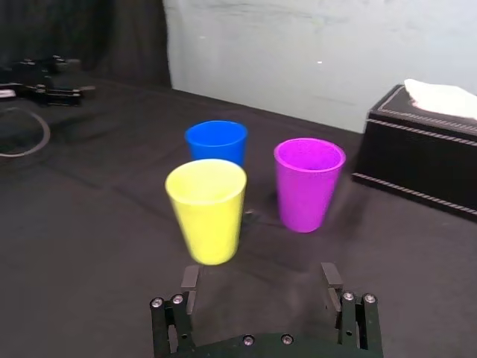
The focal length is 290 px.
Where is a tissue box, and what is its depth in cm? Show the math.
Location: (418, 156)
Opposite edges: (412, 199), (440, 115)
Apparent span = √((440 − 412)² + (199 − 115)²) = 89 px
Physical span ≈ 9.8 cm
Depth = focal length × physical span ÷ apparent span = 290 × 9.8 ÷ 89 = 31.9 cm
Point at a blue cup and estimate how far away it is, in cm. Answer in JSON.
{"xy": [212, 139], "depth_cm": 35.4}
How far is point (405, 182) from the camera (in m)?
0.34
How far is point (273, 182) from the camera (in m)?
0.38
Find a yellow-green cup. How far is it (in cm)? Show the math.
Location: (206, 189)
Opposite edges: (195, 260), (208, 158)
Apparent span = √((208 − 195)² + (260 − 158)²) = 103 px
Physical span ≈ 9.4 cm
Depth = focal length × physical span ÷ apparent span = 290 × 9.4 ÷ 103 = 26.5 cm
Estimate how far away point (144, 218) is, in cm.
32.6
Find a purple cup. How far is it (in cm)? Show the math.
Location: (310, 163)
Opposite edges: (310, 138), (310, 231)
Apparent span = 231 − 138 = 93 px
Physical span ≈ 9.6 cm
Depth = focal length × physical span ÷ apparent span = 290 × 9.6 ÷ 93 = 29.9 cm
